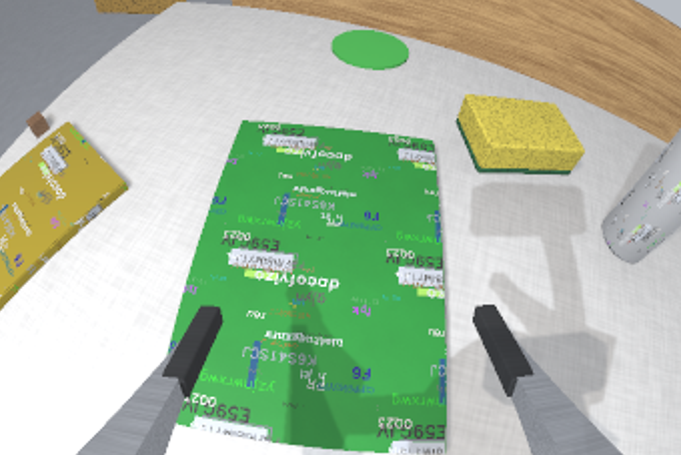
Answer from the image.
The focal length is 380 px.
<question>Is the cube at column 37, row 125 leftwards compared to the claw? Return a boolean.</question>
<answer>true</answer>
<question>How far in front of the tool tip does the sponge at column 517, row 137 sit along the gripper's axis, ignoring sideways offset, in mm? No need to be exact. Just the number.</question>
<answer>183</answer>
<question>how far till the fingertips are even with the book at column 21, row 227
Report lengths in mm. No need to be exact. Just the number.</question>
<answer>104</answer>
